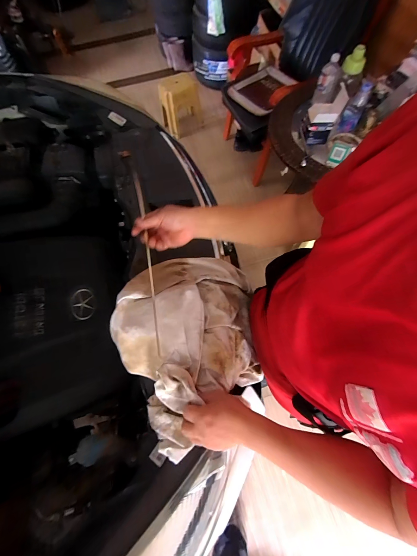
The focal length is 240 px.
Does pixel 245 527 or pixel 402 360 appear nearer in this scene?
pixel 402 360

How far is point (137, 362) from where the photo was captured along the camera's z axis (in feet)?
1.627

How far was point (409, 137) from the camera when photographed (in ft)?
0.714

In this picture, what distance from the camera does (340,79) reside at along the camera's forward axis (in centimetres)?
102.4

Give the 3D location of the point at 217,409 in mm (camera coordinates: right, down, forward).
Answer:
(15, 227, 407)

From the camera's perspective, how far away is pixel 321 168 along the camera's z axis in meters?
1.036

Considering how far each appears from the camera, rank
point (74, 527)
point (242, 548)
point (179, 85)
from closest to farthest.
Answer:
point (74, 527) < point (242, 548) < point (179, 85)

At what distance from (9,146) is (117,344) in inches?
34.44

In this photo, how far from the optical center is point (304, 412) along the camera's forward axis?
44.0 cm

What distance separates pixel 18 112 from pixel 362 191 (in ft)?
4.420

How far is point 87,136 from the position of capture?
100.1cm

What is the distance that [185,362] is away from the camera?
1.639ft

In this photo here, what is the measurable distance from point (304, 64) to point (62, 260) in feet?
6.898

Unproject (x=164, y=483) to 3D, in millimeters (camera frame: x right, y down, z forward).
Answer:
(-81, 378, 434)

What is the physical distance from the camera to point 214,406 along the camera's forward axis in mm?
414

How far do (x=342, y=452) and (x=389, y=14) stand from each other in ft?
6.959

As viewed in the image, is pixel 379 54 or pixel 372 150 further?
pixel 379 54

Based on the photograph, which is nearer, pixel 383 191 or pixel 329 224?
pixel 383 191

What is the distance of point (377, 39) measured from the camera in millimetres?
1361

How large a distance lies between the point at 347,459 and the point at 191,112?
8.915 ft

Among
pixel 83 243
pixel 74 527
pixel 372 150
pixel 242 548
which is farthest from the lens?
pixel 242 548

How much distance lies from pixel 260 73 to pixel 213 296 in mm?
2067

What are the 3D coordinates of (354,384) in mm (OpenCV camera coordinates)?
(152, 111, 244)
